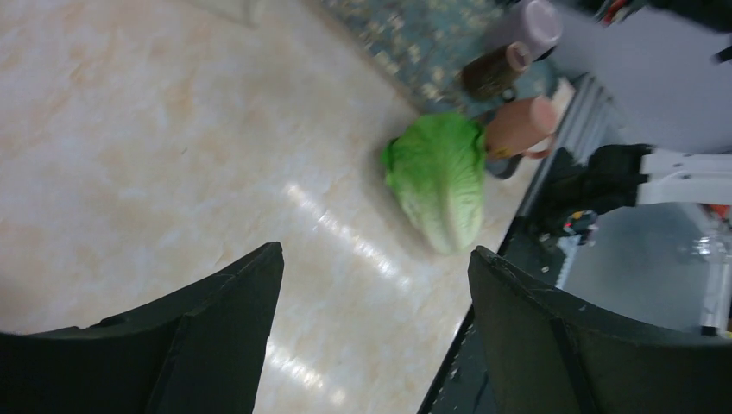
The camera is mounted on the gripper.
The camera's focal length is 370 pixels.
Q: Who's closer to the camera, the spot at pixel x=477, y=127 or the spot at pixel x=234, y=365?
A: The spot at pixel x=234, y=365
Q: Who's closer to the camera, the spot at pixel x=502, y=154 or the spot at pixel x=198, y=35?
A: The spot at pixel x=198, y=35
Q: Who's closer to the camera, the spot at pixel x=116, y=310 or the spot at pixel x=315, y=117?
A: The spot at pixel x=116, y=310
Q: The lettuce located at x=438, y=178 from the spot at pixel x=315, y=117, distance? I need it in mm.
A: 174 mm
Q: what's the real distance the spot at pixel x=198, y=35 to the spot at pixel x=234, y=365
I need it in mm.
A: 439 mm
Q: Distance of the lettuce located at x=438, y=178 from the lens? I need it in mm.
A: 446 mm
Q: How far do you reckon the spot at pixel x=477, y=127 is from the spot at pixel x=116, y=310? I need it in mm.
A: 442 mm
